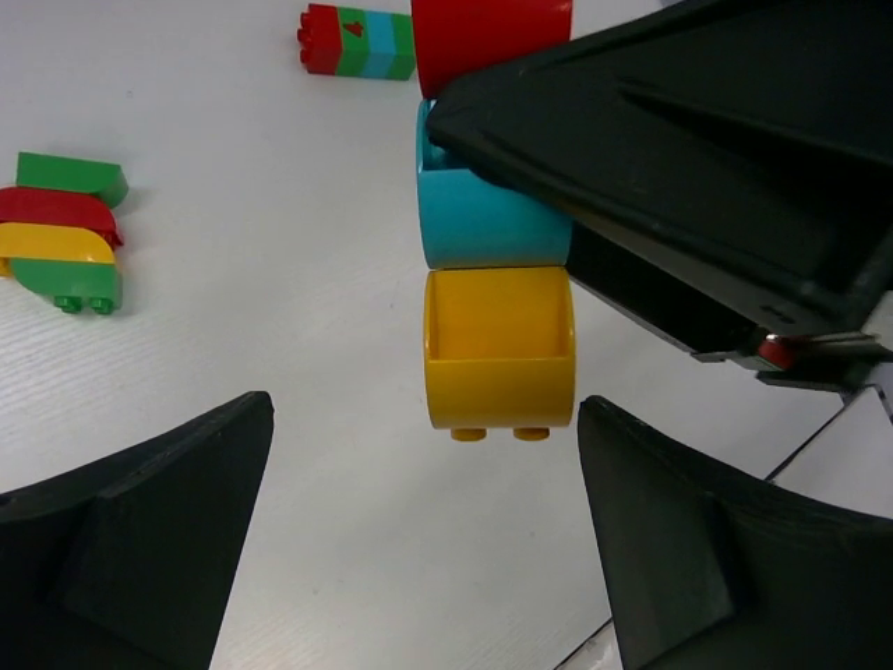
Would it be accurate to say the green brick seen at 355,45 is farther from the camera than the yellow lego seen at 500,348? yes
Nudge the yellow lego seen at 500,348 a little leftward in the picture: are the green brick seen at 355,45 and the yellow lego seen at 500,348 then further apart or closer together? closer together
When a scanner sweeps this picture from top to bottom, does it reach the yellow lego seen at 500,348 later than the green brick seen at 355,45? yes
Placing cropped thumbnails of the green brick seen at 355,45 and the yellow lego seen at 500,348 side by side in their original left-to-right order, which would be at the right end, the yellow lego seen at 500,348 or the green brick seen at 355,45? the yellow lego
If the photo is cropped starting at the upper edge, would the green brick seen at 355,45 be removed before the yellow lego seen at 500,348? yes
